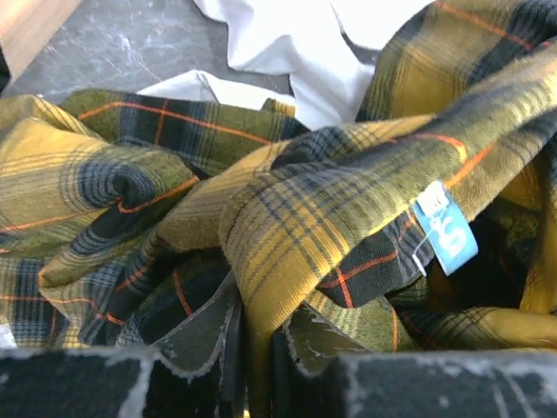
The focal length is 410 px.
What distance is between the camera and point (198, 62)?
334 millimetres

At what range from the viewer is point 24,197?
173 millimetres

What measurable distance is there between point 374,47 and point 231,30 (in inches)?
4.72

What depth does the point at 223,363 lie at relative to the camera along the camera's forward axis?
0.07 meters

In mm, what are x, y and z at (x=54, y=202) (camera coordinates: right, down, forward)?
(-94, -3, 169)

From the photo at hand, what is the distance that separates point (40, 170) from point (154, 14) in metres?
0.21

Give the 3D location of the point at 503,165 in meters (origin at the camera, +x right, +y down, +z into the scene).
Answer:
(0.082, -0.016, 0.152)

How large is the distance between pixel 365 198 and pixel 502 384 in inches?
2.84

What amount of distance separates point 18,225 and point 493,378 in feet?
0.65

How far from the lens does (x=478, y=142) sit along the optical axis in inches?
4.59

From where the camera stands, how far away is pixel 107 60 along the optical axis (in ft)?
1.01

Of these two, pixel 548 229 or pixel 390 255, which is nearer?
pixel 390 255

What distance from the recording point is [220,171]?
0.855ft

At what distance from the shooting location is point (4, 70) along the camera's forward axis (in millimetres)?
230

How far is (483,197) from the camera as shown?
0.508ft

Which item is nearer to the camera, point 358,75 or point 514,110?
point 514,110

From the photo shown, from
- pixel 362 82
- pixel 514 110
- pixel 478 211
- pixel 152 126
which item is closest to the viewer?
pixel 514 110
